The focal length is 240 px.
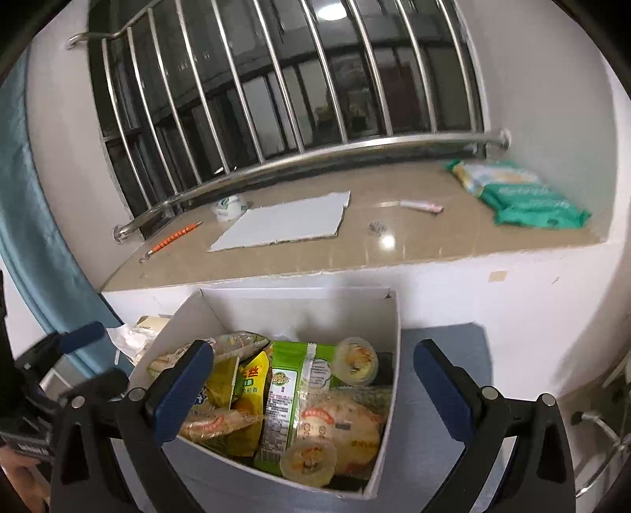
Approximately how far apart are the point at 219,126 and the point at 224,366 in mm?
734

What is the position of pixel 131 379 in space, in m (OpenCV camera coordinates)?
(-0.220, 0.131, 0.216)

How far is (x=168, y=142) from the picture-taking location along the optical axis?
0.69 metres

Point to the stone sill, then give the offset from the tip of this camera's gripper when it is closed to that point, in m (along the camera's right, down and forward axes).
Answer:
(454, 245), offset (0.189, -0.072, 0.152)

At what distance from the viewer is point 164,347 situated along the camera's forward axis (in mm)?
275

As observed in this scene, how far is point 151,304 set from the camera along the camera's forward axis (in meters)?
0.44

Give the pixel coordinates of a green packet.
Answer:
[529,197]

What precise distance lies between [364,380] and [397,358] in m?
0.04

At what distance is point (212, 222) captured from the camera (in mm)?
639

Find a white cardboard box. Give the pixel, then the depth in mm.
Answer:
[385,446], 123 mm

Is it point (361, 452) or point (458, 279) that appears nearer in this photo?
point (361, 452)

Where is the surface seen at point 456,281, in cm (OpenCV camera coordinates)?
(18.8, 1.1, 27.4)

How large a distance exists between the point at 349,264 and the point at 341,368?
13.7 cm

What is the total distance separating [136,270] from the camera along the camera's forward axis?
0.52m

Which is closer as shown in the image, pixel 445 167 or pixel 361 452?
pixel 361 452

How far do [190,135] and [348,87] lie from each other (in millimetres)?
540

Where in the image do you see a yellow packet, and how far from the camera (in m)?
(249,379), 0.254 m

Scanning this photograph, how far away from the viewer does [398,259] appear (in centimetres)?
28.6

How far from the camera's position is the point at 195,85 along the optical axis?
0.56 m

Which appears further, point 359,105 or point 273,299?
point 359,105

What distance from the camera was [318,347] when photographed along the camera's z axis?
0.810 feet
